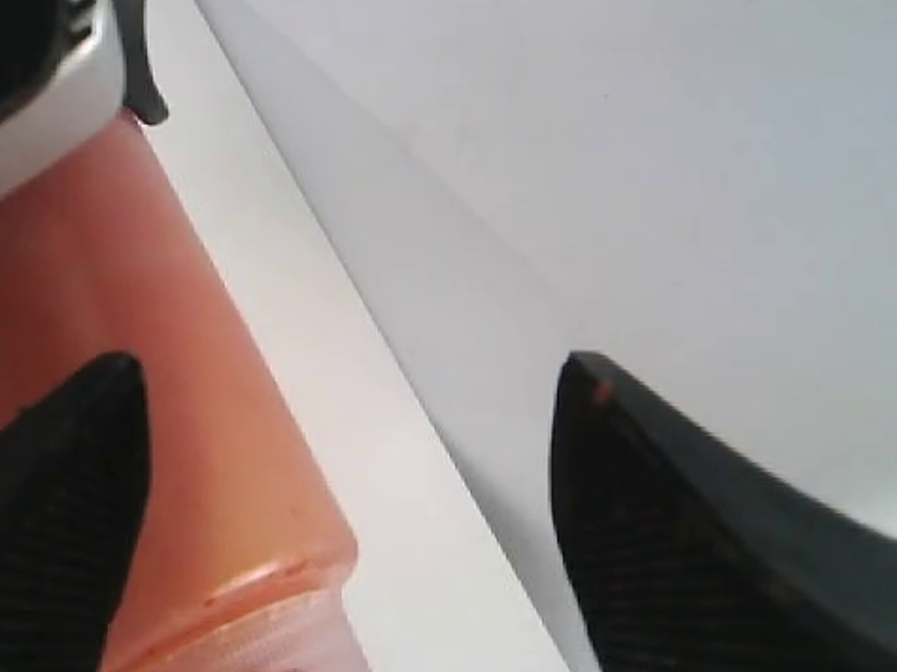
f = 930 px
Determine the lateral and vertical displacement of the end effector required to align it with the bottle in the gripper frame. Just 1.5 cm left and 0.7 cm down.
